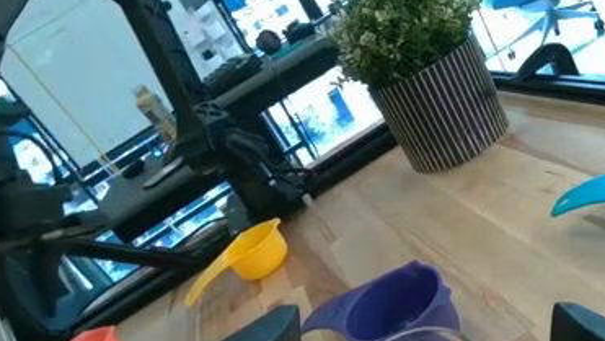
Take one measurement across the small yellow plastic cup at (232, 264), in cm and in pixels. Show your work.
Actual size: about 11.7 cm
Opposite edges: (193, 284), (285, 238)
Size in the image = sqrt((285 - 193)^2 + (284 - 238)^2) = 103 px
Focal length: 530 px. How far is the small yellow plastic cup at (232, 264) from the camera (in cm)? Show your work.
Depth = focal length * actual size / size in the image = 530 * 11.7 / 103 = 60.2 cm
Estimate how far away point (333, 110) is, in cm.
202.4
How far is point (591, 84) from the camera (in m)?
0.578
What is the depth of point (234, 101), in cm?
103.8
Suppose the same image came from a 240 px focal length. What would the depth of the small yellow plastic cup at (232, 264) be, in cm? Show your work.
Depth = focal length * actual size / size in the image = 240 * 11.7 / 103 = 27.3 cm
